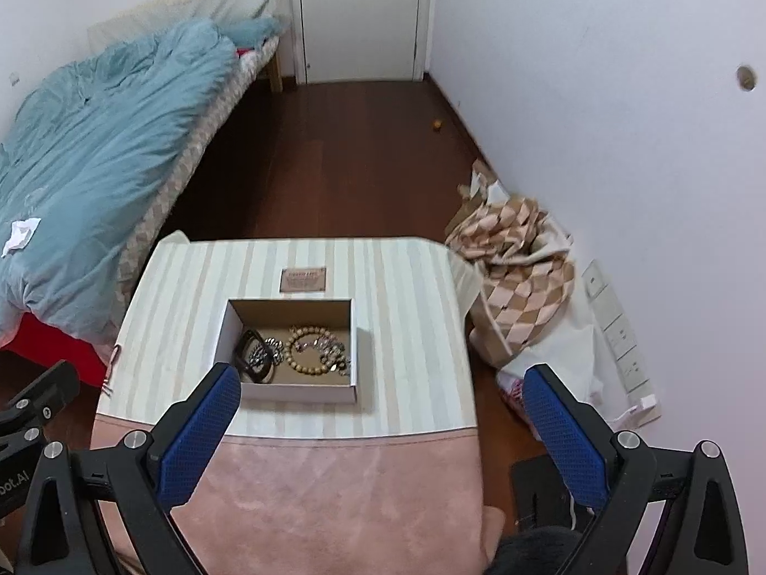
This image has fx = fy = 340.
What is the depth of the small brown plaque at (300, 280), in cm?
56.7
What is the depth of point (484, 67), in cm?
129.4
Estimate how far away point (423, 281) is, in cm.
55.2
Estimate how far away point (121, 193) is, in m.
0.53
